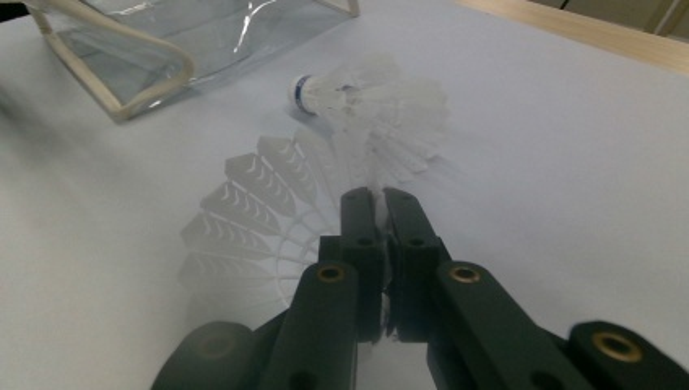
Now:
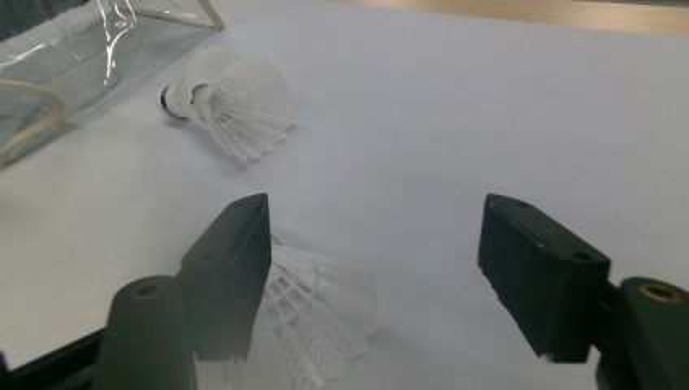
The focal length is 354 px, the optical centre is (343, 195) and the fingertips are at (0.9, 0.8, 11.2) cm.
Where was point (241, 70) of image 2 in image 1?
[398, 82]
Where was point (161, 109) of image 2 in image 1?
[292, 99]
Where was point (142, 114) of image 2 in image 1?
[266, 96]
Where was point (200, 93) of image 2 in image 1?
[346, 95]
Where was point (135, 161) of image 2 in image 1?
[255, 150]
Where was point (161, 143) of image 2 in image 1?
[284, 136]
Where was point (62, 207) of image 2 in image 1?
[176, 183]
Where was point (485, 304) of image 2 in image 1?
out of view
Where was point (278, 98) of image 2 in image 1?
[430, 122]
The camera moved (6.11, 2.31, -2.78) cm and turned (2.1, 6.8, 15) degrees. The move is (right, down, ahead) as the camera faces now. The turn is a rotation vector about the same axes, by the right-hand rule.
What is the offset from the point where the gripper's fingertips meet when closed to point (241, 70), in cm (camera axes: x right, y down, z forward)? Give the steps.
Match in image 1: (398, 82)
Lens distortion: small
Corrected for the turn = (398, 82) rotated by (-2.1, -6.8, -15) degrees = (327, 92)
Shift in x = 327 - 241 = 86 px
Pixels from centre = 327 - 343 = -16 px
Depth = (focal length * move right - pixels from centre * move ahead) / shift = (354 * 6.11 - (-16) * (-2.78)) / 86 = (2162.94 - 44.48) / 86 = 2118.46 / 86 = 24.6 cm
Right of the camera = (x - centre x) * depth / focal length = (241 - 343) * 24.6 / 354 = -7.1 cm
Down from the camera = (y - centre y) * depth / focal length = (70 - 195) * 24.6 / 354 = -8.7 cm
From the fingertips = (right, down, depth) - fingertips = (-7.1, -8.7, 24.6) - (0.9, 0.8, 11.2) = (-8.0, -9.5, 13.4) cm
Between the fingers? no
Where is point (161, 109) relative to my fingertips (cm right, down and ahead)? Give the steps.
Match in image 1: (292, 99)
Lens distortion: small
Corrected for the turn = (292, 99) rotated by (-2.1, -6.8, -15) degrees = (227, 132)
Shift in x = 227 - 161 = 66 px
Pixels from centre = 227 - 343 = -116 px
Depth = (focal length * move right - pixels from centre * move ahead) / shift = (354 * 6.11 - (-116) * (-2.78)) / 66 = (2162.94 - 322.48) / 66 = 1840.46 / 66 = 27.9 cm
Right of the camera = (x - centre x) * depth / focal length = (161 - 343) * 27.9 / 354 = -14.3 cm
Down from the camera = (y - centre y) * depth / focal length = (109 - 195) * 27.9 / 354 = -6.8 cm
From the fingertips = (right, down, depth) - fingertips = (-14.3, -6.8, 27.9) - (0.9, 0.8, 11.2) = (-15.2, -7.6, 16.7) cm
Between the fingers? no
